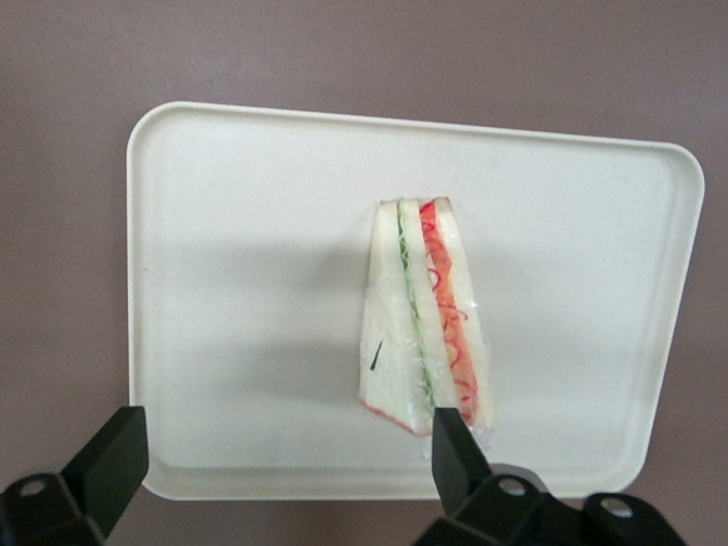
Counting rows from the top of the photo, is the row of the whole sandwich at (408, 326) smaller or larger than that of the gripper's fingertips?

Smaller

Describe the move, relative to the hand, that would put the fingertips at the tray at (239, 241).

4.6 cm to the left; 3.7 cm up; 16.1 cm forward

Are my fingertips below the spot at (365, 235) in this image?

Yes

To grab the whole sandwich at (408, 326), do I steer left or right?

Right

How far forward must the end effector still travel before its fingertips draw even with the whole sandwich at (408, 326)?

Approx. 10.1 cm

